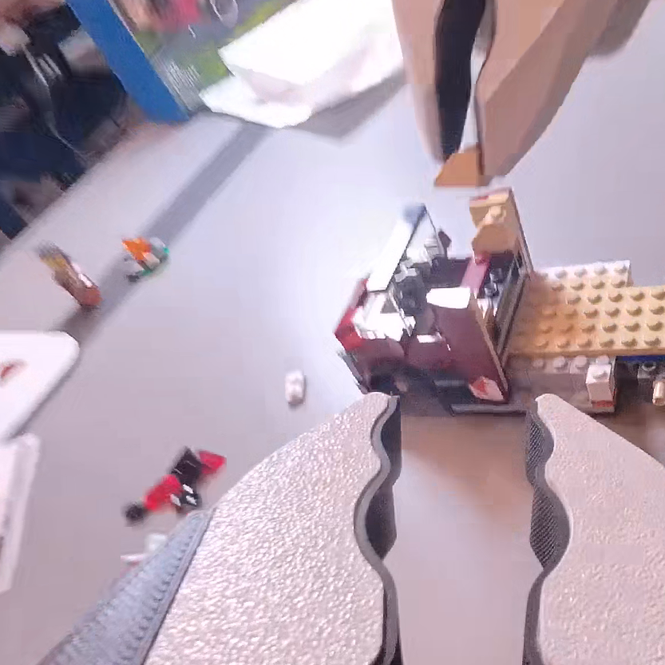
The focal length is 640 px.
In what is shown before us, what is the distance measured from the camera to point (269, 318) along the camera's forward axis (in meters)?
0.367

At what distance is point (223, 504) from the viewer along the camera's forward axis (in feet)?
0.322

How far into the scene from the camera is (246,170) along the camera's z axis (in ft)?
1.739

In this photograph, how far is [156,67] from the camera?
63.5cm

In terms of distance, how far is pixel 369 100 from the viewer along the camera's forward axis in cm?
52.6

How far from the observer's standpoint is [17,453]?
1.221 feet

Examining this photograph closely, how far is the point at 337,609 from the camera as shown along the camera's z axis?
7.5 cm

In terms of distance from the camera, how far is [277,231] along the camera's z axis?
43.6 centimetres

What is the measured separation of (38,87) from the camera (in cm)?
225.7
